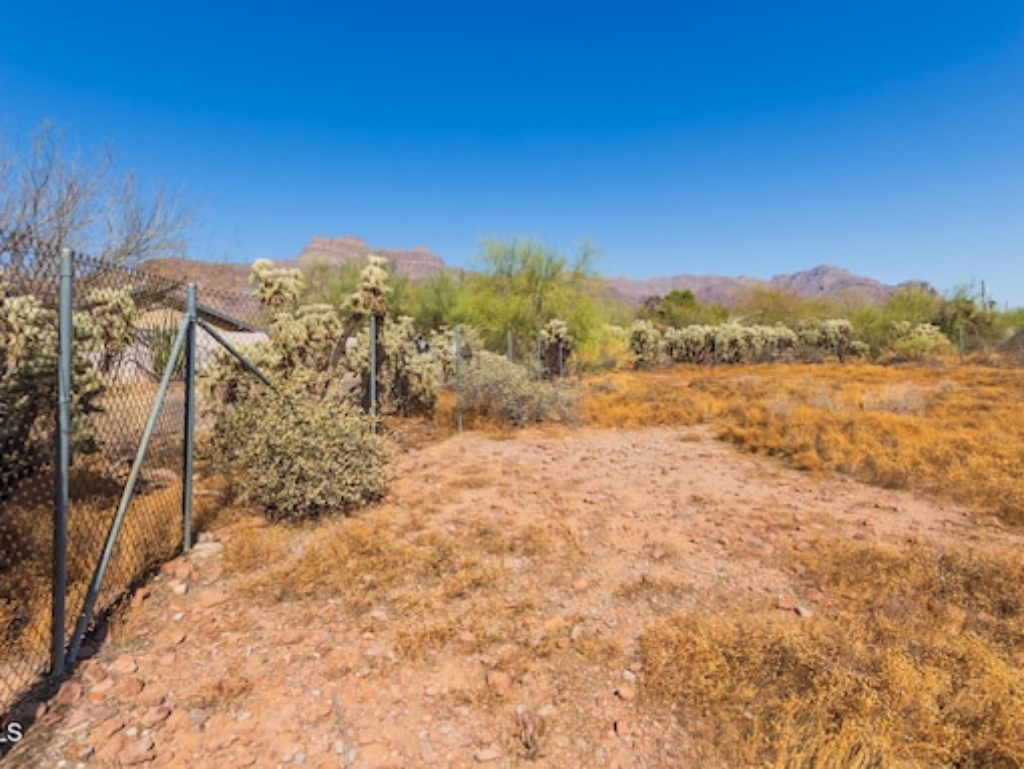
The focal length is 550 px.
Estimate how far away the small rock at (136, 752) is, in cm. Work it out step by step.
Opposite edges: (119, 753), (155, 753)
Actual span ≈ 15.4 cm
Span in pixels = 155 − 119 = 36 px
Depth = focal length × actual span / span in pixels = 550 × 15.4 / 36 = 235.3 cm
